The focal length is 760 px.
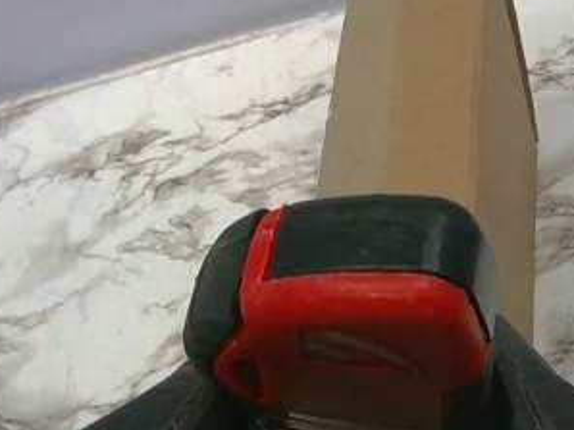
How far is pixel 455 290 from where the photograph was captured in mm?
86

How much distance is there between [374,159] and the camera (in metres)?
0.284

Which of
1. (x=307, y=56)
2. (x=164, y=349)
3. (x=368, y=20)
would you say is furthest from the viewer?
(x=307, y=56)

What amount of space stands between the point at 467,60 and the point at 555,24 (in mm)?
275

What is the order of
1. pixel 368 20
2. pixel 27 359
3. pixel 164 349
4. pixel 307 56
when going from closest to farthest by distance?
pixel 368 20
pixel 164 349
pixel 27 359
pixel 307 56

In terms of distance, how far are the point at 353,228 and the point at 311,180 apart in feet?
1.429

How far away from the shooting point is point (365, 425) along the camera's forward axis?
0.115 meters

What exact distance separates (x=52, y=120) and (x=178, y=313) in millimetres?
230

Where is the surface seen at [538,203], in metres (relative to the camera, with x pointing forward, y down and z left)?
(0.454, -0.007, -0.156)

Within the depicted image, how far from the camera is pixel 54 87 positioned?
2.202 ft

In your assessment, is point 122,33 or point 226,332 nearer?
point 226,332

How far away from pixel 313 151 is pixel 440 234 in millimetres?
452

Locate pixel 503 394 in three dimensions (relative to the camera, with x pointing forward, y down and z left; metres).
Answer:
(0.105, 0.026, -0.031)

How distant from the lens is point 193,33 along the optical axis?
635mm

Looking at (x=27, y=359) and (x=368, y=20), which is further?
(x=27, y=359)

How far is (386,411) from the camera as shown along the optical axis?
10.9 centimetres

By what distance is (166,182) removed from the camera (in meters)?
0.572

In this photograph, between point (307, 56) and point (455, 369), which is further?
point (307, 56)

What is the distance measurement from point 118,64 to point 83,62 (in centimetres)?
2.9

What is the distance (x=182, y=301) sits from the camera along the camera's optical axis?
51.2 centimetres

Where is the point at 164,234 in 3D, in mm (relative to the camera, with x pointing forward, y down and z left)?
(547, 14, 84)

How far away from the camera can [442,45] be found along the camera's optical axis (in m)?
0.297
